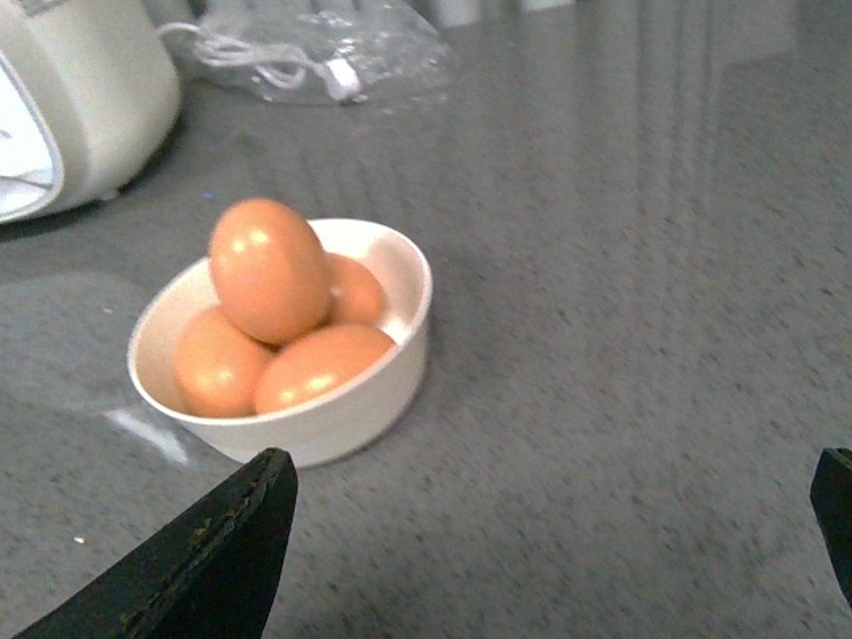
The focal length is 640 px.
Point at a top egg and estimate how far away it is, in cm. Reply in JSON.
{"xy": [268, 260], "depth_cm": 22.5}
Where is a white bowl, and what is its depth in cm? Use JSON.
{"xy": [317, 431], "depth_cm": 22.1}
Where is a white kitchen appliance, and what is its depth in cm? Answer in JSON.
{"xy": [76, 76], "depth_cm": 37.7}
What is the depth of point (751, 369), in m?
0.26
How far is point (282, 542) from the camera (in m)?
0.10
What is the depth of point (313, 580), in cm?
21.3
